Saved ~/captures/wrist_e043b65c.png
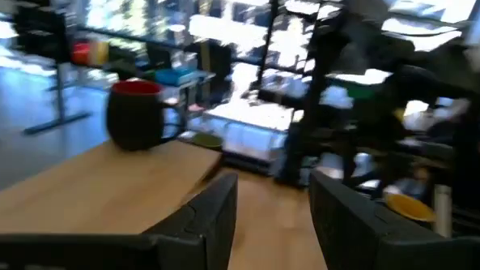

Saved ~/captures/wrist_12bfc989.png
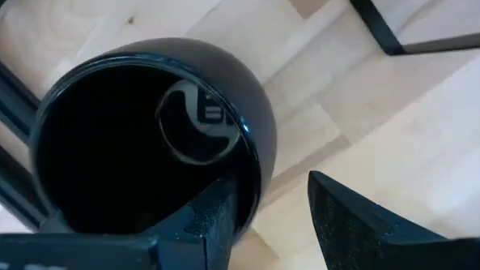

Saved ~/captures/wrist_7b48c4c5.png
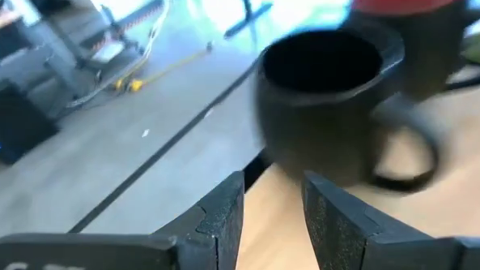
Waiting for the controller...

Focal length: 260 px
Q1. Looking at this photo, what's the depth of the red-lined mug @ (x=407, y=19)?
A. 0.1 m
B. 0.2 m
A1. B

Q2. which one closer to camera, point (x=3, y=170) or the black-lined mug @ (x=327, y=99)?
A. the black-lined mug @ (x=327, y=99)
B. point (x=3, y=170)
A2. A

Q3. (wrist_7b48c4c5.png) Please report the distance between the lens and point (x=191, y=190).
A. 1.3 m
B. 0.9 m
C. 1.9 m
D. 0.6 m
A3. A

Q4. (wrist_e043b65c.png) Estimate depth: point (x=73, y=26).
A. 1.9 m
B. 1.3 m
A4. A

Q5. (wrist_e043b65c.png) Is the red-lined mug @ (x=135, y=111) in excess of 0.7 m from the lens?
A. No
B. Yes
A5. A

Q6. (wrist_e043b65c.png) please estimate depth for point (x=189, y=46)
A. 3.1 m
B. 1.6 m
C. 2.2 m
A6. A

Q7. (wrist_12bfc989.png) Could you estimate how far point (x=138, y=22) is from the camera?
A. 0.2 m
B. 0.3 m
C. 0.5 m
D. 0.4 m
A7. A

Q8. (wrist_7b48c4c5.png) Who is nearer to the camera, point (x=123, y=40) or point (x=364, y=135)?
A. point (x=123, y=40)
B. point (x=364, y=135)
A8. B

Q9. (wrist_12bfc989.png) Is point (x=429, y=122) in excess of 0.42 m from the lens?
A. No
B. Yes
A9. A

